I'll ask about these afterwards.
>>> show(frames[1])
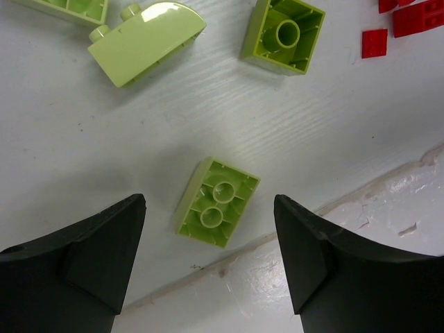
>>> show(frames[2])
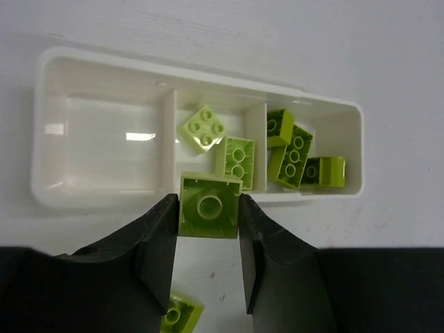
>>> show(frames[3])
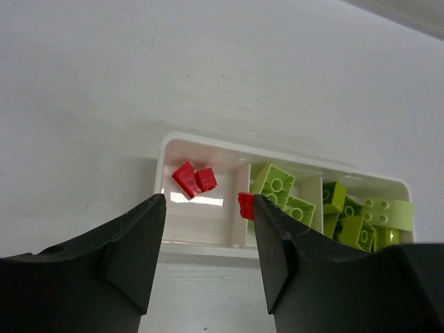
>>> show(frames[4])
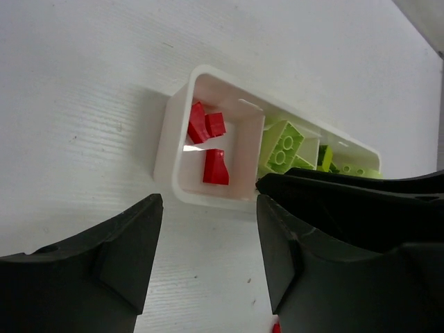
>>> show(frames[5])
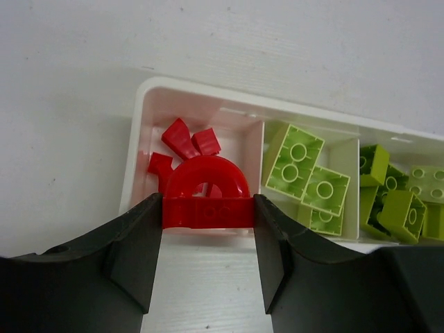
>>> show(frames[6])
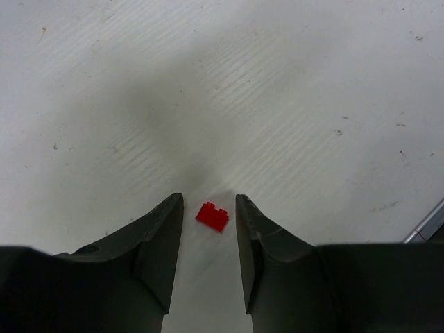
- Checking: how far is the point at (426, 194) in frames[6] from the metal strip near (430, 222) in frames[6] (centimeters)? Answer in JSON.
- {"estimate_cm": 1.7}
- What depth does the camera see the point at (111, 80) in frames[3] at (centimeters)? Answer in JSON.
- {"estimate_cm": 28.6}
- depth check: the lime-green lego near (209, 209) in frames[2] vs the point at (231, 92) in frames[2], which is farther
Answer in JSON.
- {"estimate": "point at (231, 92) in frames[2]"}
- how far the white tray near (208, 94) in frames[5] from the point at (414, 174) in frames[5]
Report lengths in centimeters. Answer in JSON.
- {"estimate_cm": 20.7}
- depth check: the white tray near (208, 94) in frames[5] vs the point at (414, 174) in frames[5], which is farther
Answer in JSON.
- {"estimate": "point at (414, 174) in frames[5]"}
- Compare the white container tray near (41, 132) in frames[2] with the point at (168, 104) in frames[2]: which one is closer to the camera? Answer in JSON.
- {"estimate": "white container tray near (41, 132) in frames[2]"}
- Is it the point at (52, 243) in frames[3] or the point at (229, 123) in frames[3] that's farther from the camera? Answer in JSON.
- {"estimate": "point at (229, 123) in frames[3]"}
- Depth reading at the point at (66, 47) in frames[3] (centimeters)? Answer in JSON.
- {"estimate_cm": 27.9}
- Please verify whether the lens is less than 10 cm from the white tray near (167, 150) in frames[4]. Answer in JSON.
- {"estimate": false}
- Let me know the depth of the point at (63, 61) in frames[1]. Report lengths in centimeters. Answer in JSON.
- {"estimate_cm": 13.3}
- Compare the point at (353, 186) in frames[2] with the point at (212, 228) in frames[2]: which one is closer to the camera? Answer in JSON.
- {"estimate": "point at (212, 228) in frames[2]"}
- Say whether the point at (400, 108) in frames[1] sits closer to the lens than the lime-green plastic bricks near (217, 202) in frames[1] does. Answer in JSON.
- {"estimate": false}
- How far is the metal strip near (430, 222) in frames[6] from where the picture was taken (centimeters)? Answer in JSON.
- {"estimate_cm": 16.6}
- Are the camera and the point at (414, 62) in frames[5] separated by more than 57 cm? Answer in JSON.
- {"estimate": false}
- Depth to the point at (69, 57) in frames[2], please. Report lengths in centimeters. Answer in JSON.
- {"estimate_cm": 16.5}
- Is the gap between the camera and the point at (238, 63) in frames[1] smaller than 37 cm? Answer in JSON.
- {"estimate": true}
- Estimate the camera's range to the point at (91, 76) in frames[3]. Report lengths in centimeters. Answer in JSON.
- {"estimate_cm": 28.0}
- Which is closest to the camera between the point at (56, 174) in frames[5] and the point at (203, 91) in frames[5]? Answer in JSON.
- {"estimate": "point at (203, 91) in frames[5]"}
